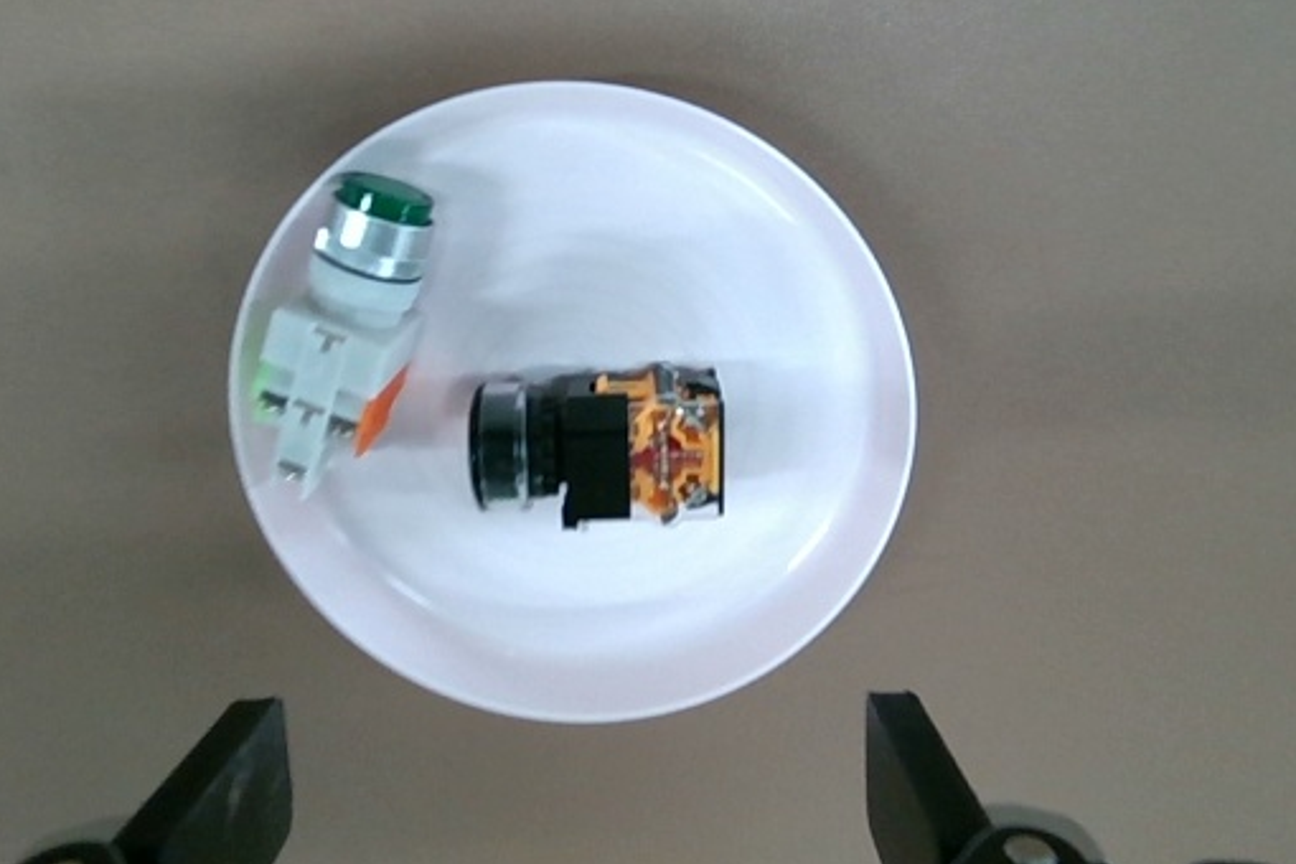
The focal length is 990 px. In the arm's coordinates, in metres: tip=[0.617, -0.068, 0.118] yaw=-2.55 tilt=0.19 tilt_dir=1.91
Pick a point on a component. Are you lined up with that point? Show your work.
Component: pixel (621, 438)
Where the gripper would land: (614, 466)
Error right in the image ≈ 0.002 m
Error up in the image ≈ 0.008 m
Image right, in the arm's axes = (cos(yaw), sin(yaw)) = (cos(-2.55), sin(-2.55)) = (-0.830, -0.558)
Image up, in the arm's axes = (-sin(yaw), cos(yaw)) = (0.558, -0.830)
Move = error right · image right + error up · image up = 0.002 · (-0.830, -0.558) + 0.008 · (0.558, -0.830) = (0.003, -0.008) m
Goal = tip + move = (0.617, -0.068) + (0.003, -0.008) = (0.620, -0.076) m
Distance to move = √(0.003² + (-0.008)²) = 0.009 m
Lined up (within 0.02 m)? 0.009 < 0.02, so yes
